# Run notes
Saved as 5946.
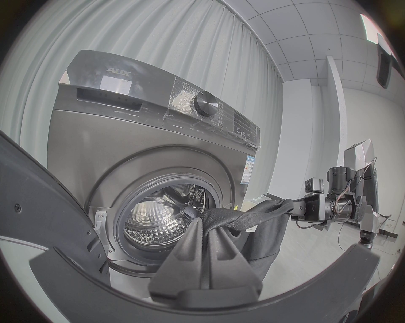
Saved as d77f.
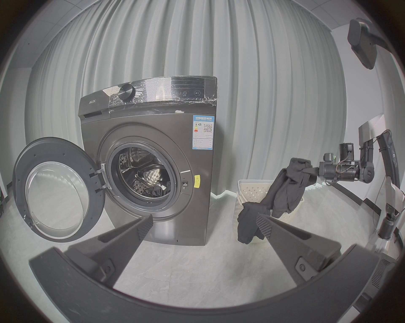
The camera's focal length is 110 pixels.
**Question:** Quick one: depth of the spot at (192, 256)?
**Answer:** 50.7 centimeters

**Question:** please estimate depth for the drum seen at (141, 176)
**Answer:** 73.2 centimeters

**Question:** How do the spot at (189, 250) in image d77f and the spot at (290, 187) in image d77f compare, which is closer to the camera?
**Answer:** the spot at (290, 187) in image d77f

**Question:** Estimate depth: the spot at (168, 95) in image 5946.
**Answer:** 18.4 centimeters

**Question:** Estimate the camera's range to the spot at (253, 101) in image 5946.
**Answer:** 126.0 centimeters

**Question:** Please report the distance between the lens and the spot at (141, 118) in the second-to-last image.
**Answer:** 17.1 centimeters

